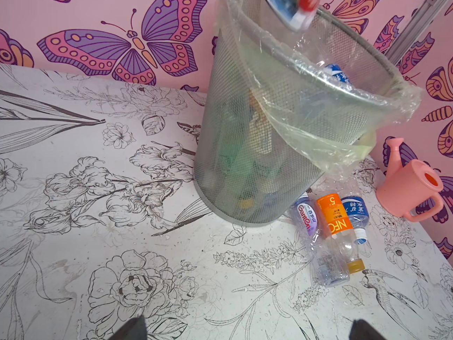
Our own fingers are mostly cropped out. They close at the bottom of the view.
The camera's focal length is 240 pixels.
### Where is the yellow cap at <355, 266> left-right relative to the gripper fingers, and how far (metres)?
0.199 meters right, approximately.

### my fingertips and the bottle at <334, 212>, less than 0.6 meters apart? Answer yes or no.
Yes.

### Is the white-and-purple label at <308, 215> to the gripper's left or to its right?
Right, judging by the image.

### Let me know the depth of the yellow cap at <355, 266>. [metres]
The camera is 0.442 meters from the yellow cap at <355, 266>.

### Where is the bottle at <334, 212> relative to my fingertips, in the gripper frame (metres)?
In the gripper's frame, the offset from the fingertips to the bottle at <334, 212> is 0.172 meters right, 0.151 meters down and 0.353 meters forward.

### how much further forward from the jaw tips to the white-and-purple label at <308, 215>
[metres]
Still 0.333 meters.

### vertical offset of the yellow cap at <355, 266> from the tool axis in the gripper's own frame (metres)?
The TCP, moving up or down in the end effector's frame to center on the yellow cap at <355, 266>, needs to go 0.218 meters down.

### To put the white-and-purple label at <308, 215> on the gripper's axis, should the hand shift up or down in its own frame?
In the gripper frame, pointing straight at the white-and-purple label at <308, 215> requires the gripper to move down.

